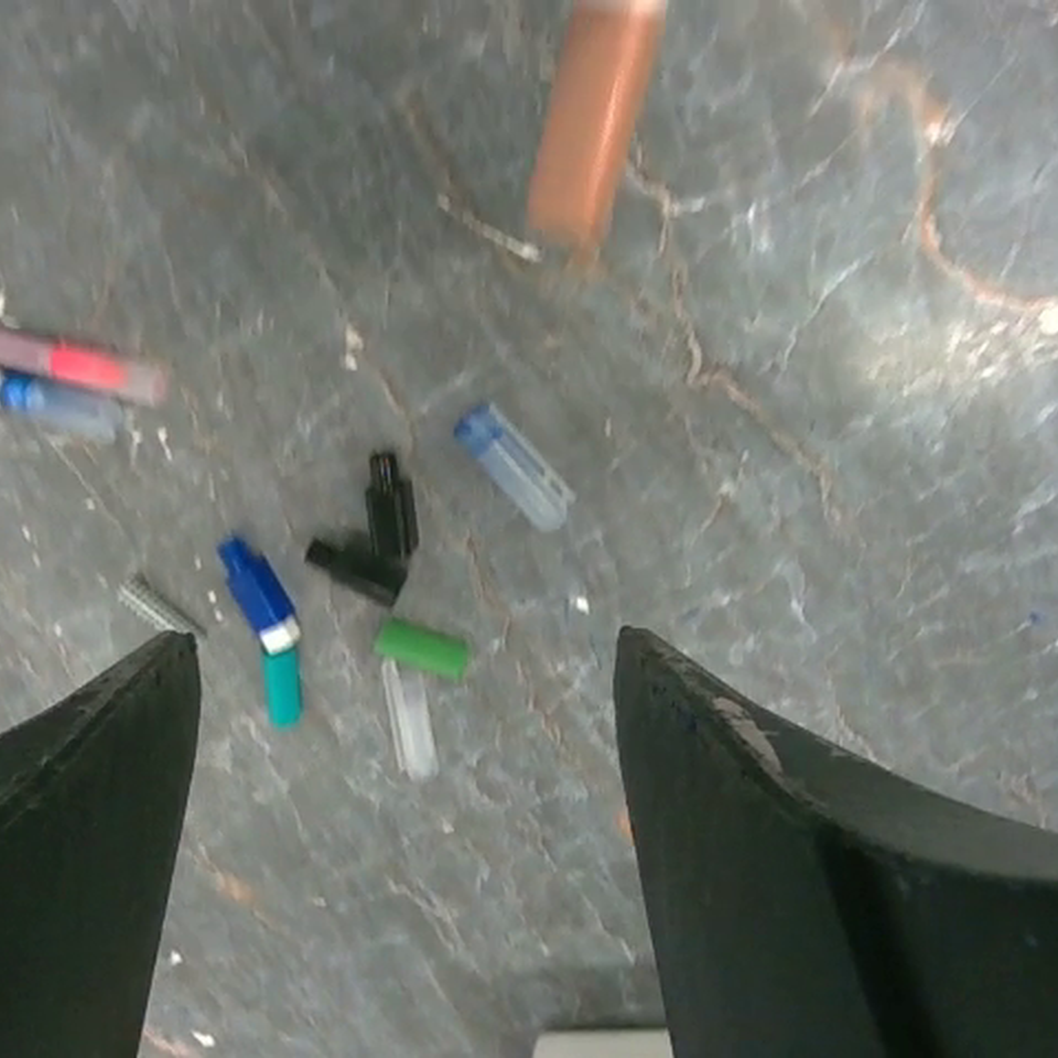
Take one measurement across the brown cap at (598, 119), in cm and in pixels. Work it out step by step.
Physical span ≈ 1.2 cm
Edge pixels: (549, 107), (633, 128)
Span in the image = sqrt((633 - 549)^2 + (128 - 107)^2) = 87 px
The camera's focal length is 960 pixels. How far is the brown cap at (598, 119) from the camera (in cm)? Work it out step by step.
Depth = focal length * physical span / span in the image = 960 * 1.2 / 87 = 13.2 cm
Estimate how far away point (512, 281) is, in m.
0.276
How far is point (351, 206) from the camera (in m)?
0.281
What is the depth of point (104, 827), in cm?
10.2
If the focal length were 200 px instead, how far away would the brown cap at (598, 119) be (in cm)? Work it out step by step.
Depth = focal length * physical span / span in the image = 200 * 1.2 / 87 = 2.8 cm
